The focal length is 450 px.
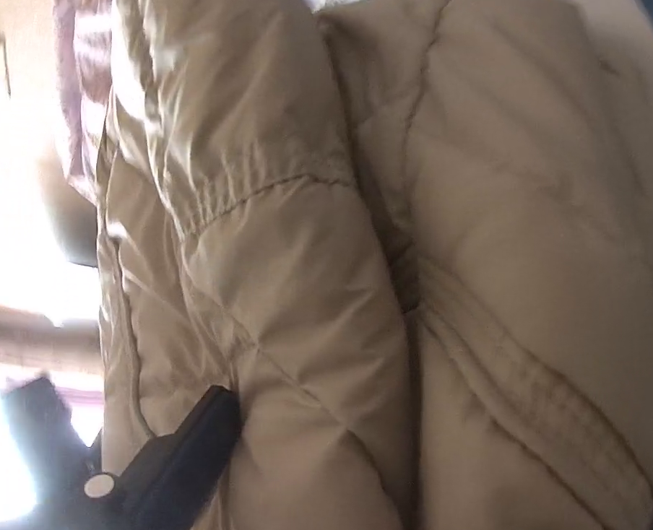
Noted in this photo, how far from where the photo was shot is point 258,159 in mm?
92

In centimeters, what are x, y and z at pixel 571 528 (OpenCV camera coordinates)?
(3.8, 4.4, 5.6)

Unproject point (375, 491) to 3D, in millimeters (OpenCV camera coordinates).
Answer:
(8, 44, 79)

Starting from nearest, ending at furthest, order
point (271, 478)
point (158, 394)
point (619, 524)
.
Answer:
point (619, 524)
point (271, 478)
point (158, 394)

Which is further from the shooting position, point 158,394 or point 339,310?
point 158,394

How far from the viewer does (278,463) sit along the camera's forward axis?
0.285ft

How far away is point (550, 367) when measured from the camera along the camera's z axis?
6.4 centimetres

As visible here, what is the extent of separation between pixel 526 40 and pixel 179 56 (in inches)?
3.20

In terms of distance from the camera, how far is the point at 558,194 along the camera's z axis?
7.4 cm

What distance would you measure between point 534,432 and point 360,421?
0.112ft

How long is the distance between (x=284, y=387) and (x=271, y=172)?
4.5 cm

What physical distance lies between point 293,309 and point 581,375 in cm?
5.6

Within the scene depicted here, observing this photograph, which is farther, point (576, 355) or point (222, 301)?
point (222, 301)

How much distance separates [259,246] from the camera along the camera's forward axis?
0.302 feet

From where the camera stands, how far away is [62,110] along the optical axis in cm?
54.9

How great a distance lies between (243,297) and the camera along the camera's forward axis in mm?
95

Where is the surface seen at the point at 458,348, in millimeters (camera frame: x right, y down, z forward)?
(24, 15, 78)

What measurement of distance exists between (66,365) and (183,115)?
3.31 metres

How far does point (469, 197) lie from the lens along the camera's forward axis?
8.3 centimetres

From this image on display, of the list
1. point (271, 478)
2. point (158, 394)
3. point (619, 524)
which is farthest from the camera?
point (158, 394)

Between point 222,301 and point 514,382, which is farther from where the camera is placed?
point 222,301

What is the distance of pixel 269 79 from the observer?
9.1 centimetres
